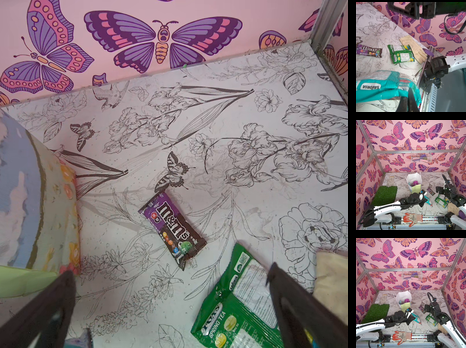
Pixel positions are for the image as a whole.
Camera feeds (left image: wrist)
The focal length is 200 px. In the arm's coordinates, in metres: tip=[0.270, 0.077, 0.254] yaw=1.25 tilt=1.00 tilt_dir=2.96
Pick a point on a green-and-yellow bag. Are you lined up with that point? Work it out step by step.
Green-and-yellow bag: pixel (237, 307)
Where the gripper would land if lowered vertically: (205, 288)
Gap right in the picture ~ 0.043 m
Gap up in the picture ~ -0.021 m
Picture right, in the arm's axes = (cos(yaw), sin(yaw)) = (cos(1.25), sin(1.25)) = (0.315, 0.949)
Picture up, in the arm's axes = (-sin(yaw), cos(yaw)) = (-0.949, 0.315)
Move = gap right * picture right + gap up * picture up = 0.043 * (0.315, 0.949) + (-0.021) * (-0.949, 0.315) = (0.033, 0.034) m
New position = tip + move = (0.270, 0.077) + (0.033, 0.034) = (0.303, 0.111) m
Length of the move = sqrt(0.033**2 + 0.034**2) = 0.047 m
Lined up (within 0.02 m)? 0.047 >= 0.02, so no
